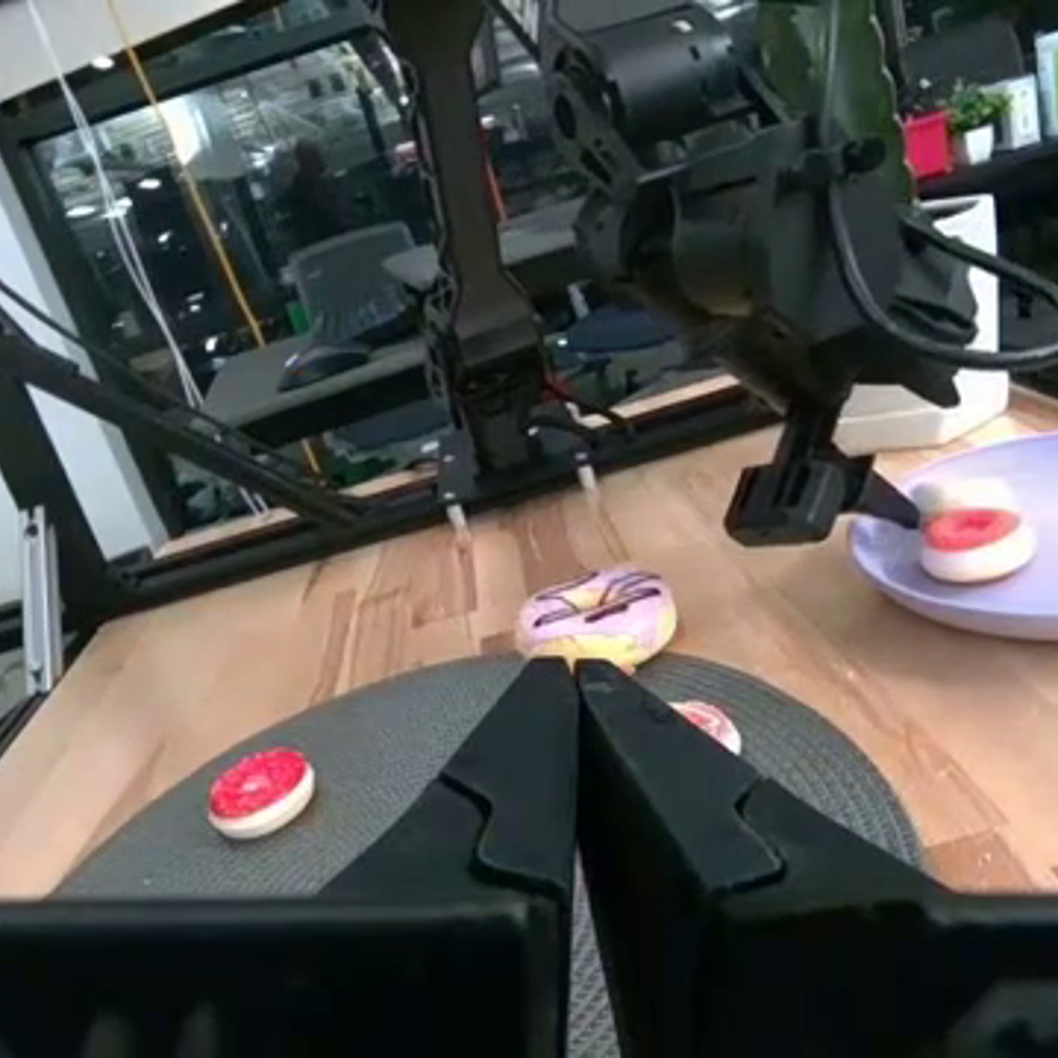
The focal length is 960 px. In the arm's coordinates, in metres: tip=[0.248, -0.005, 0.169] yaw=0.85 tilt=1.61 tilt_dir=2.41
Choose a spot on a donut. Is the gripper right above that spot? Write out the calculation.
Donut: at (601, 618)
Where the gripper would land: below the image
Error right in the image ~ -0.001 m
Error up in the image ~ 0.337 m
Image right, in the arm's axes = (cos(yaw), sin(yaw)) = (cos(0.85), sin(0.85)) = (0.660, 0.751)
Image up, in the arm's axes = (-sin(yaw), cos(yaw)) = (-0.751, 0.660)
Move = error right * image right + error up * image up = -0.001 * (0.660, 0.751) + 0.337 * (-0.751, 0.660) = (-0.254, 0.222) m
New position = tip + move = (0.248, -0.005) + (-0.254, 0.222) = (-0.006, 0.217) m
Length of the move = sqrt((-0.254)**2 + 0.222**2) = 0.337 m
Lined up (within 0.02 m)? 0.337 >= 0.02, so no
